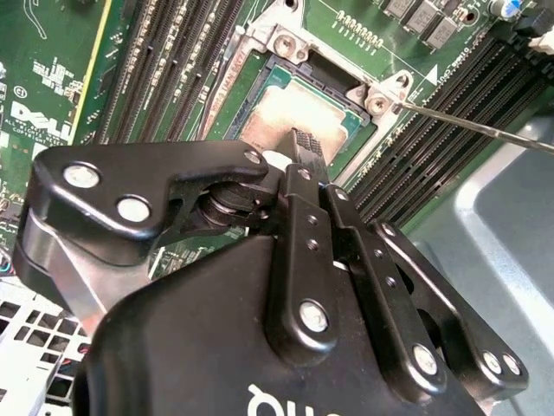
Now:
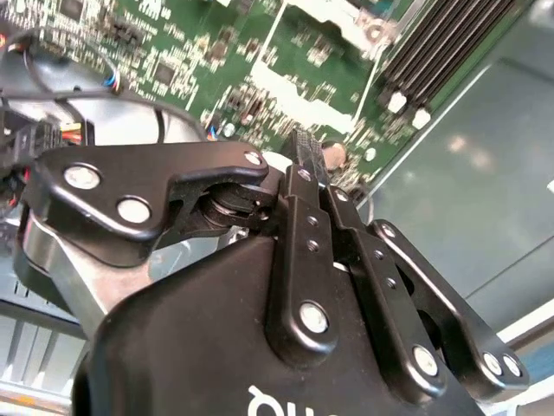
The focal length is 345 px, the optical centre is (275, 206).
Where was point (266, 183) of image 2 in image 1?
moved
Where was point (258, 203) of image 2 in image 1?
moved
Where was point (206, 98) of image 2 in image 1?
hidden
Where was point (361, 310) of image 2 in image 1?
on the gripper
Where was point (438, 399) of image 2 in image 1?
on the gripper
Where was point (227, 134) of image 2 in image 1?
hidden
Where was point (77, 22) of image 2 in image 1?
out of view
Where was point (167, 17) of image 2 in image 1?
hidden
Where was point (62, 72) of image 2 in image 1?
out of view
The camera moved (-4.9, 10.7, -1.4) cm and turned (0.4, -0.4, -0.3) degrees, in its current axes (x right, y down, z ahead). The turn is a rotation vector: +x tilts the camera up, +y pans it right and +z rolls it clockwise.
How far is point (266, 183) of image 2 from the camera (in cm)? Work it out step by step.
In image 1: it moved, so can't triangulate
Estimated depth: about 12.2 cm
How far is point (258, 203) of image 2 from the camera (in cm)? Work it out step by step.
In image 1: it moved, so can't triangulate
Estimated depth: about 11.9 cm
